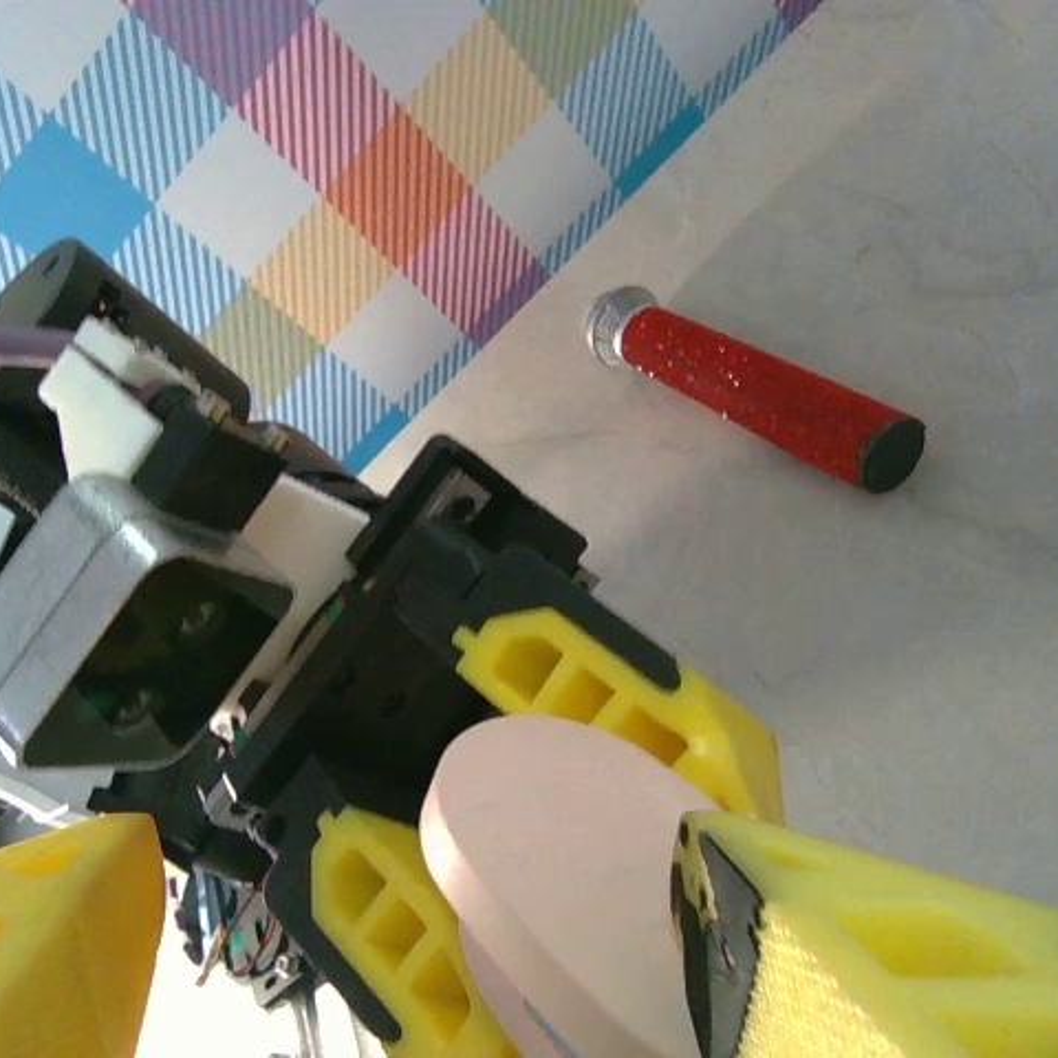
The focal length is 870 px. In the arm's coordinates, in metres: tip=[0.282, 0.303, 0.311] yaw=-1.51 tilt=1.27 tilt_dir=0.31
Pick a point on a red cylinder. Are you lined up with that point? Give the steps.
Red cylinder: pixel (865, 441)
Going straight down, the gripper lands at: (448, 874)
Gap right in the picture: about 0.051 m
Gap up in the picture: about 0.247 m
Picture right, in the arm's axes = (cos(yaw), sin(yaw)) = (cos(-1.51), sin(-1.51)) = (0.061, -0.998)
Picture up, in the arm's axes = (-sin(yaw), cos(yaw)) = (0.998, 0.061)
Move = gap right * picture right + gap up * picture up = 0.051 * (0.061, -0.998) + 0.247 * (0.998, 0.061) = (0.250, -0.036) m
Target = tip + move = (0.282, 0.303) + (0.250, -0.036) = (0.532, 0.267) m
Distance to move = sqrt(0.250^2 + (-0.036)^2) = 0.253 m
Lined up (within 0.02 m)? 0.253 >= 0.02, so no
